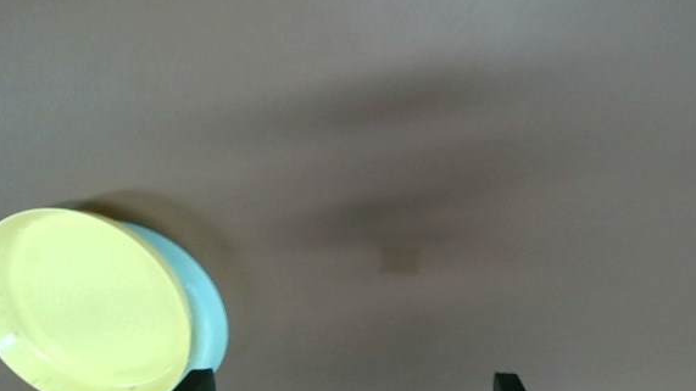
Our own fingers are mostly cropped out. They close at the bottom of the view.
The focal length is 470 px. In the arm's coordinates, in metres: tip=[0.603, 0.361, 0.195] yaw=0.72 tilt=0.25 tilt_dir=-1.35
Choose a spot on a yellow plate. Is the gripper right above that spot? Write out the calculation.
Yellow plate: at (95, 318)
Where the gripper would land: (404, 201)
Offset right in the picture ≈ -0.258 m
Offset up in the picture ≈ -0.103 m
Picture right, in the arm's axes = (cos(yaw), sin(yaw)) = (cos(0.72), sin(0.72)) = (0.752, 0.659)
Picture up, in the arm's axes = (-sin(yaw), cos(yaw)) = (-0.659, 0.752)
Move = offset right × picture right + offset up × picture up = -0.258 × (0.752, 0.659) + (-0.103) × (-0.659, 0.752) = (-0.126, -0.247) m
Goal = tip + move = (0.603, 0.361) + (-0.126, -0.247) = (0.477, 0.114) m
Distance to move = √((-0.126)² + (-0.247)²) = 0.277 m
Lined up (within 0.02 m)? 0.277 ≥ 0.02, so no
